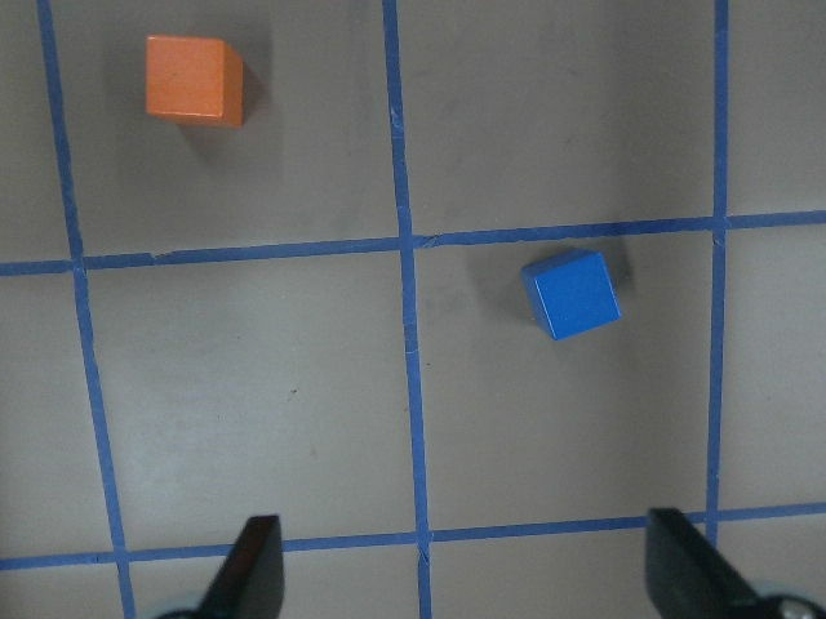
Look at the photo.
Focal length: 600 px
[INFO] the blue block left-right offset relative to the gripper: 9 cm right.
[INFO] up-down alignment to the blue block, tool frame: 5 cm up.
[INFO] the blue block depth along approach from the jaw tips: 25 cm.
